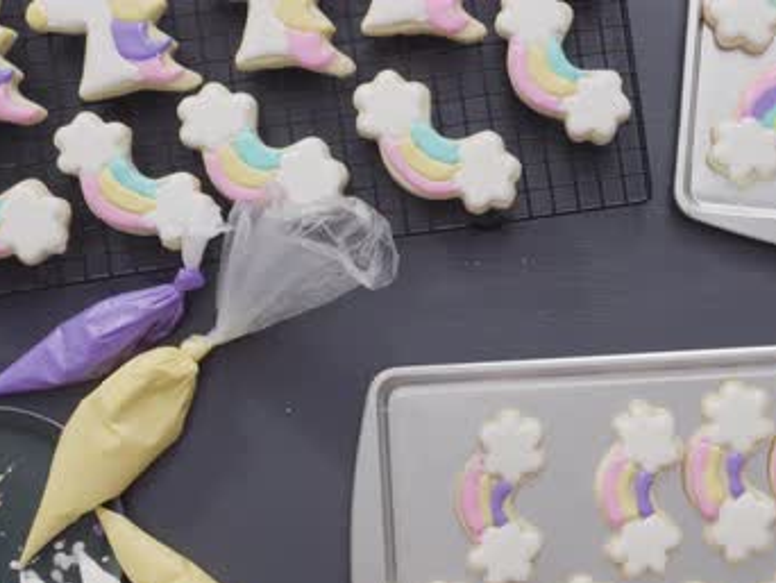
Question: Report the depth value at the yellow icing piping bag located at 243,307.
Answer: approximately 0.900 meters

Question: What length does the yellow icing piping bag located at 243,307 have?
Answer: approximately 0.251 meters

Question: how far between the purple icing piping bag located at 98,339 and the yellow icing piping bag located at 243,307
Answer: approximately 0.077 meters

Question: How far does the camera sit from the purple icing piping bag located at 98,339?
Answer: approximately 0.905 meters

